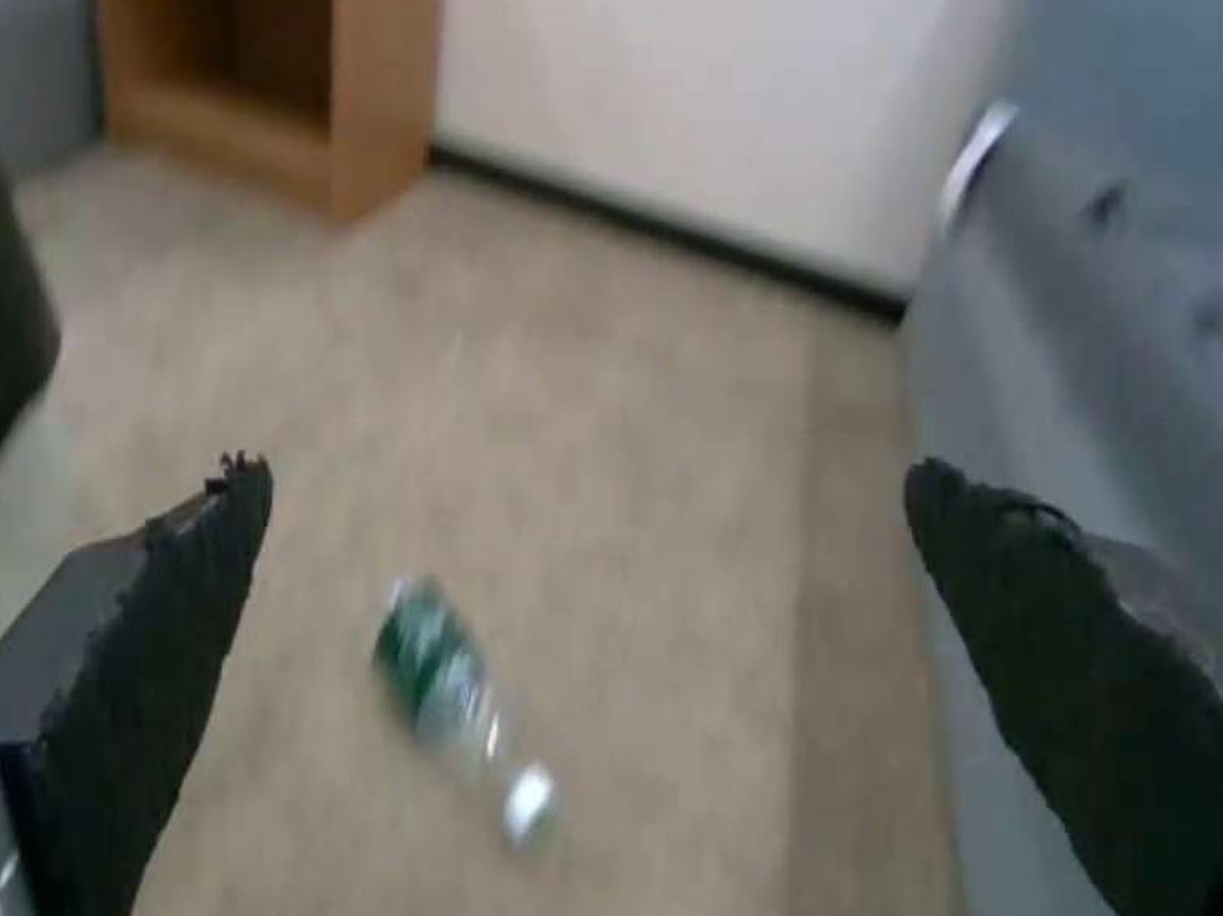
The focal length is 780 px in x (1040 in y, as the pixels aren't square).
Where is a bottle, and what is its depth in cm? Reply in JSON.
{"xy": [460, 706], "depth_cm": 52.1}
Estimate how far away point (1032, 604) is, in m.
0.098
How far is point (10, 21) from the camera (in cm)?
100.7
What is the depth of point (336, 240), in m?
1.108
